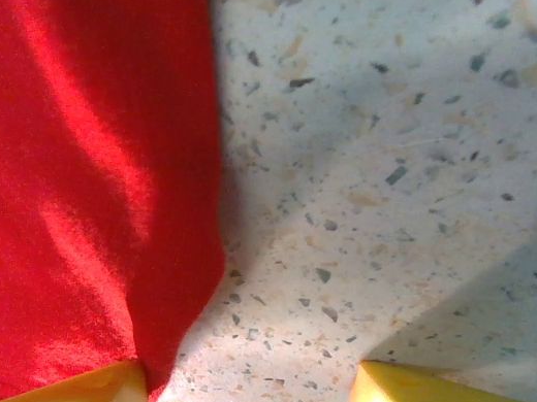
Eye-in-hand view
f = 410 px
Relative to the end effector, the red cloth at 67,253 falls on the left.
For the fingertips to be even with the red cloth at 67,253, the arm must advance 0.010 m.
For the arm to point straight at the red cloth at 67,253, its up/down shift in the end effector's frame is 0.028 m up.
